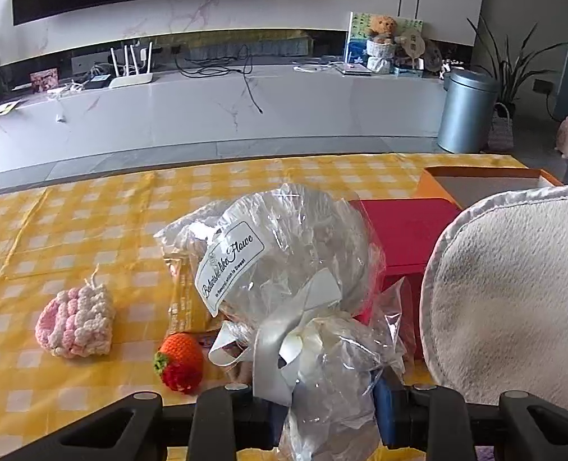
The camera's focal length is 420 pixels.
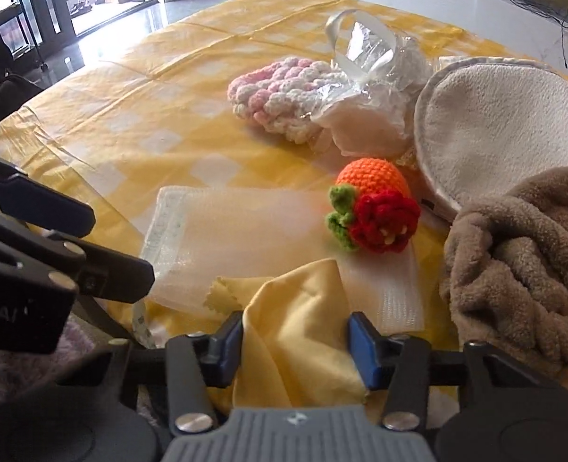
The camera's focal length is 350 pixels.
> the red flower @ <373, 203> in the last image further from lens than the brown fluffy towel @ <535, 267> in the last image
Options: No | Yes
Yes
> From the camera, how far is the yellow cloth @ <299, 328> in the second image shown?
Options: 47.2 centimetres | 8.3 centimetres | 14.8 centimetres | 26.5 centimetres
14.8 centimetres
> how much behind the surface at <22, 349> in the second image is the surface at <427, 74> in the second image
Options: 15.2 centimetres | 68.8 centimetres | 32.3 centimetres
15.2 centimetres
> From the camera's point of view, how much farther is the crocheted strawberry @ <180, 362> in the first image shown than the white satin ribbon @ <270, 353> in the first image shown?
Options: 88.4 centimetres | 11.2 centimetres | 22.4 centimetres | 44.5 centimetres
22.4 centimetres
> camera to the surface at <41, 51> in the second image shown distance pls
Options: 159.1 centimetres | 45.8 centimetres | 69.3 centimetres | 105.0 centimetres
159.1 centimetres
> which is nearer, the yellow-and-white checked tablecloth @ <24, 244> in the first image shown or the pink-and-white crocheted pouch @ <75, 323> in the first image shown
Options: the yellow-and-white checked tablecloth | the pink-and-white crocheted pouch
the pink-and-white crocheted pouch
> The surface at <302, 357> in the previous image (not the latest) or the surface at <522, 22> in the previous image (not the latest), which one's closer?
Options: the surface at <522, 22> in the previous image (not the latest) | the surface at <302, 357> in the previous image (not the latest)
the surface at <302, 357> in the previous image (not the latest)
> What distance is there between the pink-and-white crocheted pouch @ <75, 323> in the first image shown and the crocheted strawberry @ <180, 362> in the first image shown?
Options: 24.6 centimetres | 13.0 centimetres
13.0 centimetres
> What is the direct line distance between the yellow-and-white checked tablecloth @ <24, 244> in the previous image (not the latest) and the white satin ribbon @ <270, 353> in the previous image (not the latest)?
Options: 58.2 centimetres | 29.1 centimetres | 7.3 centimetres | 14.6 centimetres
58.2 centimetres
